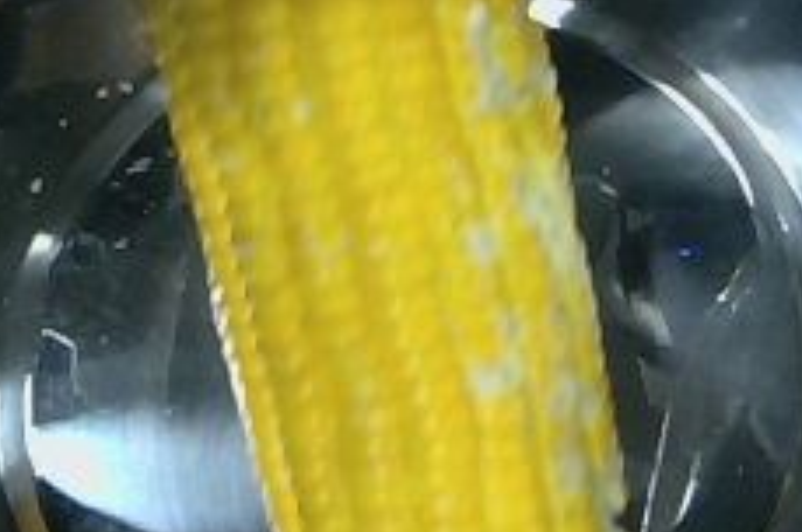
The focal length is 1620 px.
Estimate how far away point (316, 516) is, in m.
0.209
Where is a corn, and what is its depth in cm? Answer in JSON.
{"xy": [351, 54], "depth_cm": 19.9}
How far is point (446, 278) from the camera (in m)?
0.203
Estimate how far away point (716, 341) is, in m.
0.269
